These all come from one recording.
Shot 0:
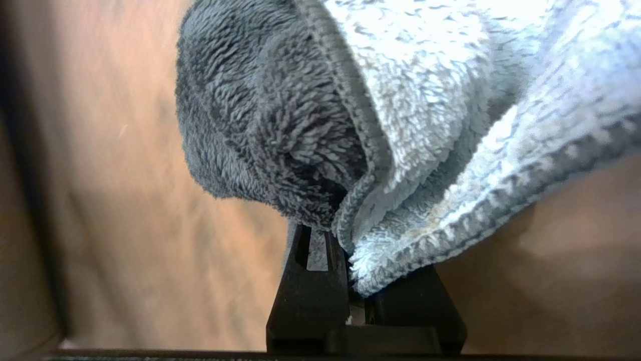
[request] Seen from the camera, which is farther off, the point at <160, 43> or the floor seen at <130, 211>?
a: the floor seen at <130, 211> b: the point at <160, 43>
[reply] a
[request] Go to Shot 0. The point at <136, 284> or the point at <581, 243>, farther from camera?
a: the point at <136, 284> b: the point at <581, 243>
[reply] a
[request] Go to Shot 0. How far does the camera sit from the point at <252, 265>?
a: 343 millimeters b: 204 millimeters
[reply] b
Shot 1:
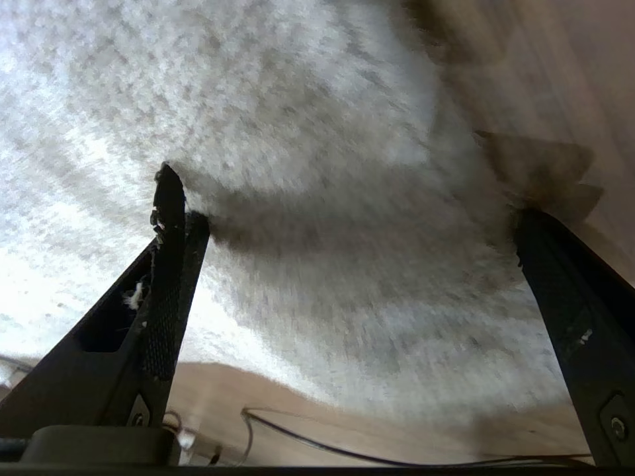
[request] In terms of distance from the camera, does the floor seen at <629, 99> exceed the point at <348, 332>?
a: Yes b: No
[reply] b
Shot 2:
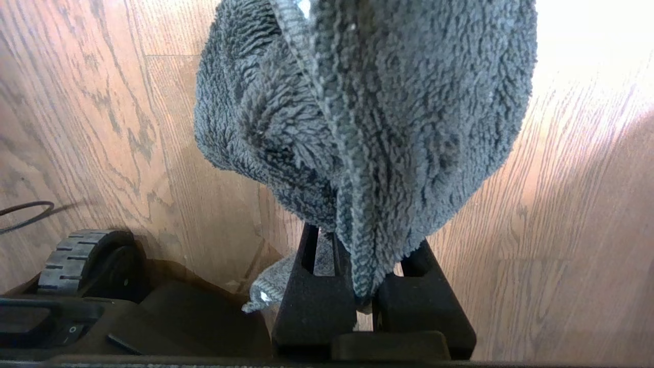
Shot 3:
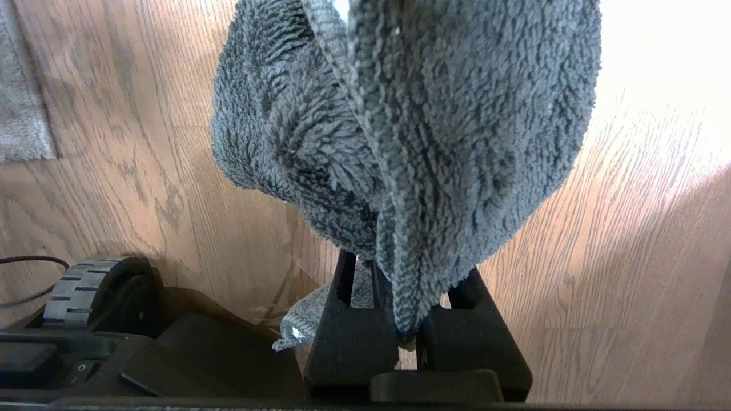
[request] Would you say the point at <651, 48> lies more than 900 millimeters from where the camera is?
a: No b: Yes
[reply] a
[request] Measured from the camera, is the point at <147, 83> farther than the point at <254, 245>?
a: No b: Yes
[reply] a
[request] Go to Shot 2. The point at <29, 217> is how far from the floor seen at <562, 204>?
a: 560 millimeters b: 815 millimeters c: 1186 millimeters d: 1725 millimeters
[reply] b
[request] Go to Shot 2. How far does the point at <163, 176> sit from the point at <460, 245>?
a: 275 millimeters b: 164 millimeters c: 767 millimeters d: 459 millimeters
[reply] d
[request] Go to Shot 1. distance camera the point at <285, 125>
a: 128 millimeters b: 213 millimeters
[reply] a
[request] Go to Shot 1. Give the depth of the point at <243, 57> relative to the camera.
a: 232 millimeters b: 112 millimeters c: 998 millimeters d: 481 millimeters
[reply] b
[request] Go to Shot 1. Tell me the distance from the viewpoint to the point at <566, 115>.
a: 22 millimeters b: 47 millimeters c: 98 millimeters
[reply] c
